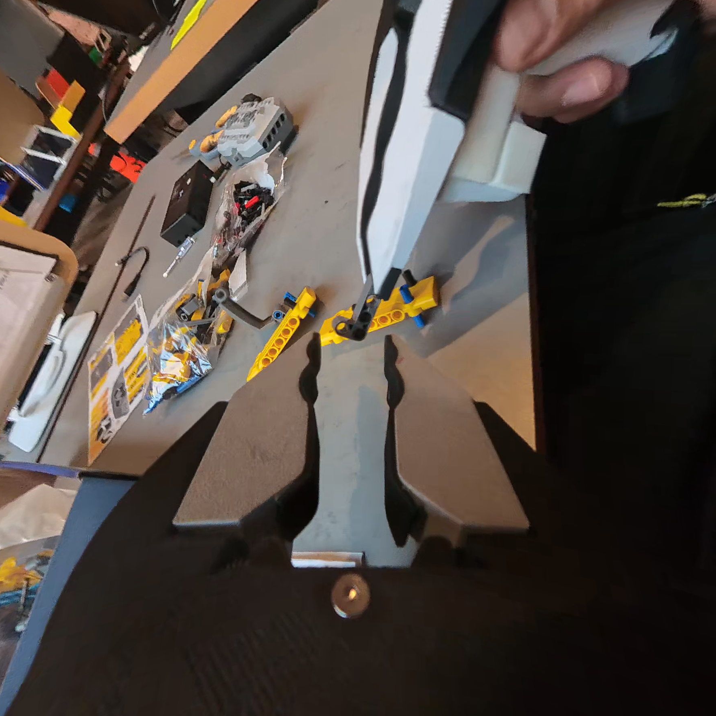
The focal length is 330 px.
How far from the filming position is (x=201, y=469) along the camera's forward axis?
7.2 cm

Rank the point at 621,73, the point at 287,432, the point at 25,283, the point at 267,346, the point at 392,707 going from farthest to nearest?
the point at 25,283, the point at 267,346, the point at 621,73, the point at 287,432, the point at 392,707

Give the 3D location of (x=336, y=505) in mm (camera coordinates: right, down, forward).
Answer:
(-12, 75, 163)

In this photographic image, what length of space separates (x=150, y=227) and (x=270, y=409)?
587 millimetres

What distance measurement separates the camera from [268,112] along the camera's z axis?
0.333 m

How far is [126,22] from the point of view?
678 millimetres

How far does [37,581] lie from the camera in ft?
0.813

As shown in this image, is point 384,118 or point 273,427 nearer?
point 273,427

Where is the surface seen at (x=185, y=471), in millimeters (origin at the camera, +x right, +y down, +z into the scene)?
(-39, 26, 72)

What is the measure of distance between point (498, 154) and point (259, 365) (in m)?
0.169

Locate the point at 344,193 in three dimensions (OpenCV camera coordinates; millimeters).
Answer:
(-11, -130, 263)

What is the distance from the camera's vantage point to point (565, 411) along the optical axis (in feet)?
0.681

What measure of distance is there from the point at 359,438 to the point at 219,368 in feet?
0.512

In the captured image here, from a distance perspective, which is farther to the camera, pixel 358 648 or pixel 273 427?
pixel 273 427

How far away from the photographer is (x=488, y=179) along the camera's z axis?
0.123 meters

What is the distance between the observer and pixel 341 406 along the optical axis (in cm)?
18.6

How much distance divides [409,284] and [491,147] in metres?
0.072

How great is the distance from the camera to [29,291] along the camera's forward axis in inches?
16.95

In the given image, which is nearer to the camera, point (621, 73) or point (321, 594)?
point (321, 594)

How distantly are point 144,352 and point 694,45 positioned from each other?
17.99 inches

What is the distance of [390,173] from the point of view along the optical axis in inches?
4.67

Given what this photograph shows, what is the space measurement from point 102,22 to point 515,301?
3.288 ft

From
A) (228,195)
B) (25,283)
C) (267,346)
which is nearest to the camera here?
(267,346)
